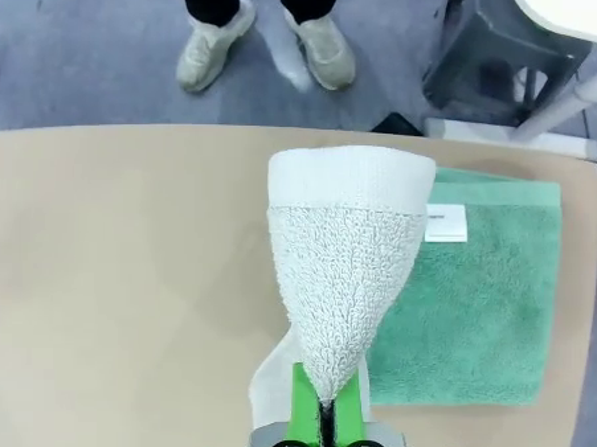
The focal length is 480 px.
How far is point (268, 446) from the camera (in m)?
0.112
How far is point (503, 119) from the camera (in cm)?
121.7
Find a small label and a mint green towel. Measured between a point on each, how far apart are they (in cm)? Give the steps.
Small label: pixel (448, 217), depth: about 34.5 cm
Mint green towel: pixel (462, 339), depth: about 34.6 cm
Difference in the image plane: about 9.2 cm
Depth difference = 34.6 - 34.5 = 0.1 cm
Distance = sqrt(difference in the image plane^2 + depth difference^2) = sqrt(9.2^2 + 0.1^2) = 9.2 cm
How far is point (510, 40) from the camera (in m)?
0.808
